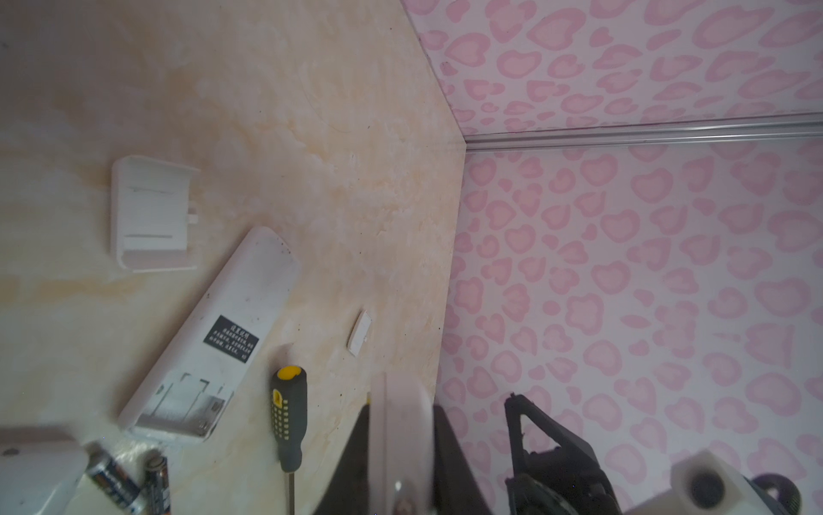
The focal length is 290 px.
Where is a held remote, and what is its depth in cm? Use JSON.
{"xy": [400, 446], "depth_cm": 6.5}
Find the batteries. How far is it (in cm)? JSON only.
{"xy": [114, 479], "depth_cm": 14.9}
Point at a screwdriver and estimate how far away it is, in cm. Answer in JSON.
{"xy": [288, 419], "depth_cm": 23.7}
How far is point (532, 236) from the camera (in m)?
0.719
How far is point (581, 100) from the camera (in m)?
0.573
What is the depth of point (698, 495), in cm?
17.6
